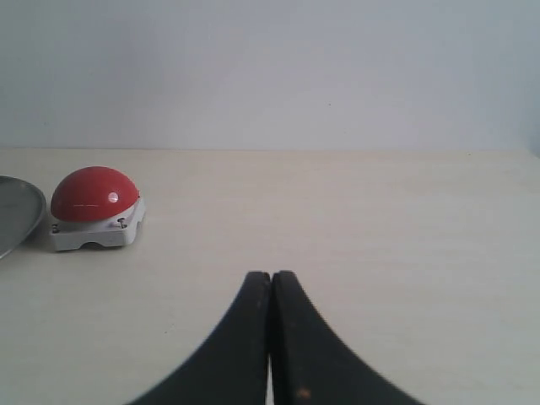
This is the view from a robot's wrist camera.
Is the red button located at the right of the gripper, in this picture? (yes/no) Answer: No.
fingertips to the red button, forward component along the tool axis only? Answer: About 32.7 centimetres.
